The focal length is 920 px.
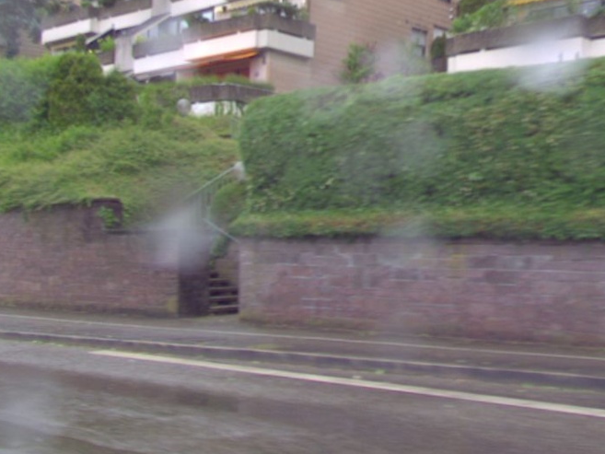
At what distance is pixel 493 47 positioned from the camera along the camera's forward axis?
2590 centimetres

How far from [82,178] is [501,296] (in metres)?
10.3

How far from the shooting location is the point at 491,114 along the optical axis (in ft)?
39.9

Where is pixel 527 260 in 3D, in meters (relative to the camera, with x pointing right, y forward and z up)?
(2.96, 11.81, -0.43)

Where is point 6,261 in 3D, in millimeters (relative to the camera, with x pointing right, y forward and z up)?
(-6164, 20252, -720)

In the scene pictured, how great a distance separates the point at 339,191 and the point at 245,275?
4715mm

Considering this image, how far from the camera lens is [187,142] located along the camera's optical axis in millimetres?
22544

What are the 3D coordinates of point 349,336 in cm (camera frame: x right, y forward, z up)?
(66, 1259, -146)

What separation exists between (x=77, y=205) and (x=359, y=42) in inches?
831

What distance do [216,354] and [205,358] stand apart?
157 mm

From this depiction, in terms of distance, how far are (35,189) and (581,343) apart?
1205 cm

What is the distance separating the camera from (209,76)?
36239mm

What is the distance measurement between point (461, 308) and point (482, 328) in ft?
1.28

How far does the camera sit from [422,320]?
508 inches

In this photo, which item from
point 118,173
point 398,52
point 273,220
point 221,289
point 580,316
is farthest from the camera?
point 398,52

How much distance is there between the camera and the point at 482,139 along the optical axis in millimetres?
12257

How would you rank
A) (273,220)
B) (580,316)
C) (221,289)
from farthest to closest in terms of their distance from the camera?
(221,289), (273,220), (580,316)

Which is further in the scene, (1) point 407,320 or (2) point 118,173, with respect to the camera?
(2) point 118,173

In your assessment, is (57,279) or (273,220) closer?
(273,220)

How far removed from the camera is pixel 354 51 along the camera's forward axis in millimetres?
36752

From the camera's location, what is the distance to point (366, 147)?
13.5 metres

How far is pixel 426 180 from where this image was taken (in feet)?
42.2

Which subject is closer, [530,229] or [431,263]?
[530,229]
